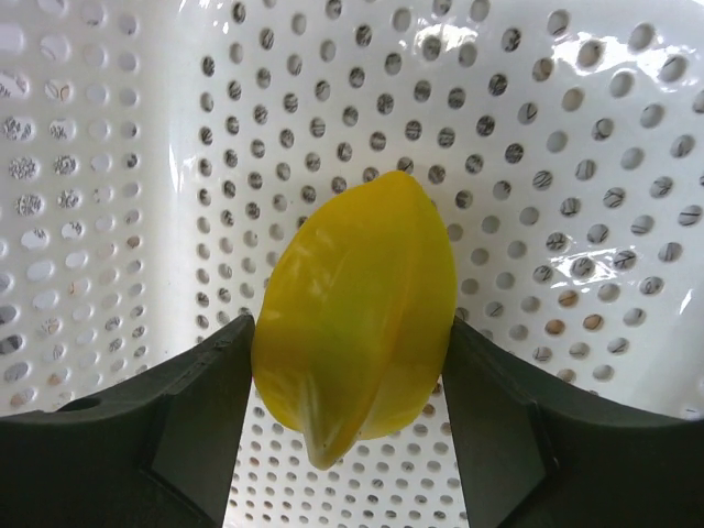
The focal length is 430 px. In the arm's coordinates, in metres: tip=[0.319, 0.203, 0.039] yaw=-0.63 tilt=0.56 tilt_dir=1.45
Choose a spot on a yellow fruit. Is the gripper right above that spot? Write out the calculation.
Yellow fruit: pixel (355, 321)
Where the gripper would land: (348, 324)
Gap right in the image ≈ 0.012 m
Gap up in the image ≈ 0.020 m
Image right, in the arm's axes = (cos(yaw), sin(yaw)) = (cos(-0.63), sin(-0.63)) = (0.808, -0.589)
Image up, in the arm's axes = (-sin(yaw), cos(yaw)) = (0.589, 0.808)
Move = gap right * image right + gap up * image up = 0.012 * (0.808, -0.589) + 0.020 * (0.589, 0.808) = (0.021, 0.009) m
Target = tip + move = (0.319, 0.203) + (0.021, 0.009) = (0.340, 0.212) m
Distance to move = sqrt(0.021^2 + 0.009^2) = 0.023 m
Lined up (within 0.02 m)? 0.023 >= 0.02, so no
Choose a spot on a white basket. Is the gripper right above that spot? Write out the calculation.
White basket: pixel (177, 131)
Where the gripper would land: (348, 324)
Gap right in the image ≈ -0.071 m
Gap up in the image ≈ 0.061 m
Image right, in the arm's axes = (cos(yaw), sin(yaw)) = (cos(-0.63), sin(-0.63)) = (0.808, -0.589)
Image up, in the arm's axes = (-sin(yaw), cos(yaw)) = (0.589, 0.808)
Move = gap right * image right + gap up * image up = -0.071 * (0.808, -0.589) + 0.061 * (0.589, 0.808) = (-0.021, 0.091) m
Target = tip + move = (0.319, 0.203) + (-0.021, 0.091) = (0.298, 0.294) m
Distance to move = sqrt((-0.021)^2 + 0.091^2) = 0.093 m
Lined up (within 0.02 m)? 0.093 >= 0.02, so no
